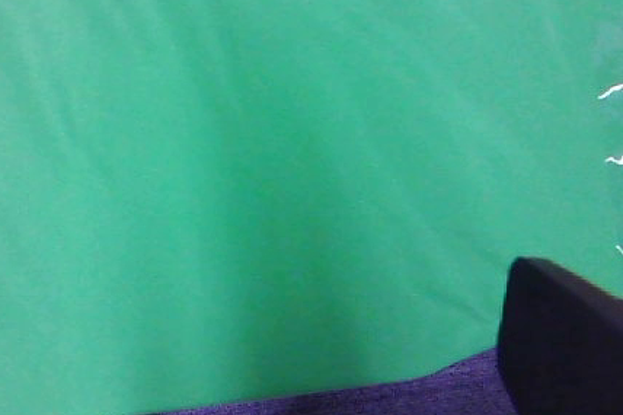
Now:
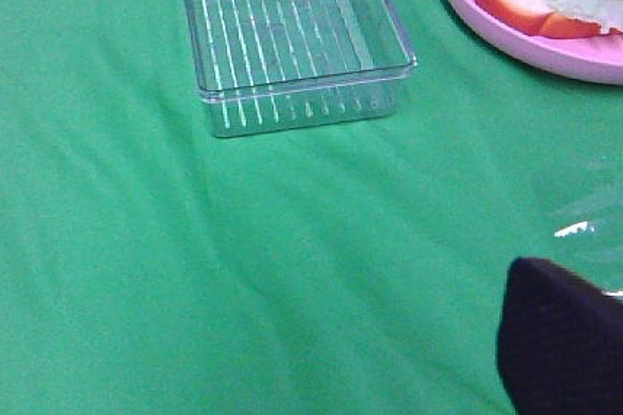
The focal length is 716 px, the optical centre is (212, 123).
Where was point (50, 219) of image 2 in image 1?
[60, 51]
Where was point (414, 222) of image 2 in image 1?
[455, 76]
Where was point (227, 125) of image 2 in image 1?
out of view
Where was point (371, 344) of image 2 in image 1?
[395, 207]
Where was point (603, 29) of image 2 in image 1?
out of view
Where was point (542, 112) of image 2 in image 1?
out of view
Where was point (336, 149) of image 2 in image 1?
out of view
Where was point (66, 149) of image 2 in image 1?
out of view
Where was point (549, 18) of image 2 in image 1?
out of view
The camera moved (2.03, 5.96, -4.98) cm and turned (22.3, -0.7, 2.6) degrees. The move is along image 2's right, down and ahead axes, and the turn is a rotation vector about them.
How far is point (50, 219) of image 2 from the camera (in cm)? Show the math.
In image 1: (60, 51)
Lens distortion: small
Without the rotation = (60, 51) rotated by (-22.3, 0.7, -2.6) degrees = (67, 343)
Parallax in y = 343 - 219 = 124 px
Pixels from centre = 343 - 123 = 220 px
Depth = (focal length * move down - pixels from centre * move ahead) / parallax = (716 * 5.96 - 220 * (-4.98)) / 124 = (4267.36 - (-1095.6)) / 124 = 5362.96 / 124 = 43.2 cm
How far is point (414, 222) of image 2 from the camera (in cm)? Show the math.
In image 1: (455, 76)
Lens distortion: small
Without the rotation = (455, 76) rotated by (-22.3, 0.7, -2.6) degrees = (481, 351)
Parallax in y = 351 - 222 = 129 px
Pixels from centre = 351 - 123 = 228 px
Depth = (focal length * move down - pixels from centre * move ahead) / parallax = (716 * 5.96 - 228 * (-4.98)) / 129 = (4267.36 - (-1135.44)) / 129 = 5402.8 / 129 = 41.9 cm
